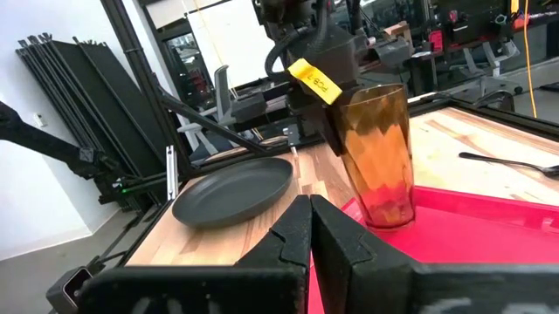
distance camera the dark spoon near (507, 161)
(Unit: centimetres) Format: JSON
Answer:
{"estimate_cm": 43}
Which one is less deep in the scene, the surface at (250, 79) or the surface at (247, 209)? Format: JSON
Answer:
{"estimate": "surface at (247, 209)"}
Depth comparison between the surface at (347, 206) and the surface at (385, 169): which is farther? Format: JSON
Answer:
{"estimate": "surface at (347, 206)"}
